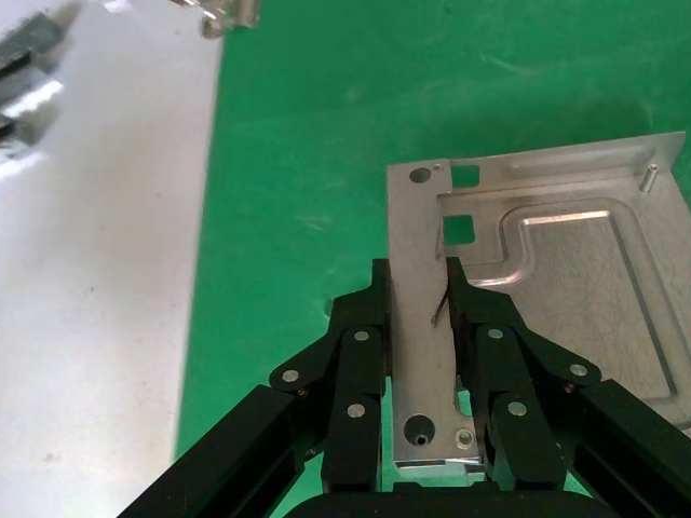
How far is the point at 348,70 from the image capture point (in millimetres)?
258

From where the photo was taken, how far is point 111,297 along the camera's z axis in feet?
1.412

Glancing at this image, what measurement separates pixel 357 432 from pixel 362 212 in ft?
0.494

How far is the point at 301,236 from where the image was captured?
239 mm

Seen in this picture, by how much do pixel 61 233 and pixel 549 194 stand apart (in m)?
0.460

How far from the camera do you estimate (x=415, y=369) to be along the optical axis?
0.136 m

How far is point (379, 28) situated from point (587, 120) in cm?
12.4

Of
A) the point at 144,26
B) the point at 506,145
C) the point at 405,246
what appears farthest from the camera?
the point at 144,26

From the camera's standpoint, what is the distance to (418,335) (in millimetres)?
142

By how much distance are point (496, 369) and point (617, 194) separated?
0.115 metres

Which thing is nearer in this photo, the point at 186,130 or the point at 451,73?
the point at 451,73

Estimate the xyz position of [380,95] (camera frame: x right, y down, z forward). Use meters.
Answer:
(0.019, -0.086, 0.246)

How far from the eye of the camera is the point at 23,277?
480 millimetres

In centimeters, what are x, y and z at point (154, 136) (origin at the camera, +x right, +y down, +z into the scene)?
(-18.0, -11.7, 46.3)

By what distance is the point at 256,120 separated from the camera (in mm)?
270

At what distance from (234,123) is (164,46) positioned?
0.945 feet

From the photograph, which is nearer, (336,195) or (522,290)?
(522,290)

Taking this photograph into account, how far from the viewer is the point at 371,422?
0.305 ft

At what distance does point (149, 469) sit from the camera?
1.218 ft

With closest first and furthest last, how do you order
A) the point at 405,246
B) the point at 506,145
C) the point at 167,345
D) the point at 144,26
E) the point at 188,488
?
the point at 188,488 → the point at 405,246 → the point at 506,145 → the point at 167,345 → the point at 144,26

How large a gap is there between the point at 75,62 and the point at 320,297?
484mm

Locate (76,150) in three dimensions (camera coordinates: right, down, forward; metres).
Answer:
(-0.272, -0.110, 0.498)
